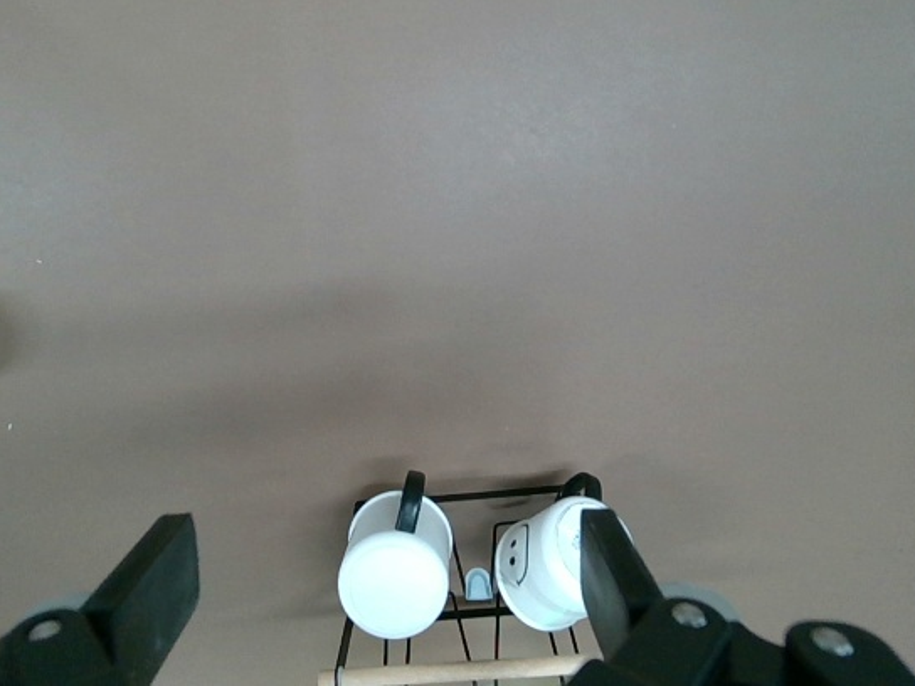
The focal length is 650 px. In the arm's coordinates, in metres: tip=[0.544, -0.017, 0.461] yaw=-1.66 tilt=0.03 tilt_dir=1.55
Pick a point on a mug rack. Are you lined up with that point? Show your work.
Mug rack: pixel (471, 587)
Going straight down, the gripper lands at: (429, 290)
Error right in the picture ~ 0.034 m
Error up in the picture ~ -0.225 m
Picture right, in the arm's axes = (cos(yaw), sin(yaw)) = (cos(-1.66), sin(-1.66)) = (-0.089, -0.996)
Picture up, in the arm's axes = (-sin(yaw), cos(yaw)) = (0.996, -0.089)
Move = error right * picture right + error up * picture up = 0.034 * (-0.089, -0.996) + (-0.225) * (0.996, -0.089) = (-0.227, -0.014) m
Target = tip + move = (0.544, -0.017) + (-0.227, -0.014) = (0.317, -0.031) m
Distance to move = sqrt((-0.227)**2 + (-0.014)**2) = 0.227 m
Lined up (within 0.02 m)? 0.227 >= 0.02, so no
